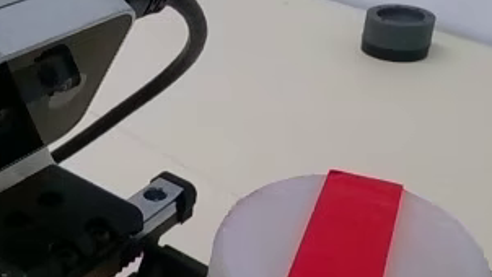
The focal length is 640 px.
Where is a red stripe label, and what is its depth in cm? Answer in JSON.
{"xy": [336, 276], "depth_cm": 8.8}
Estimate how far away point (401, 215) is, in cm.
9.8
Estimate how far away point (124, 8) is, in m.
0.12
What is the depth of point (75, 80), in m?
0.13
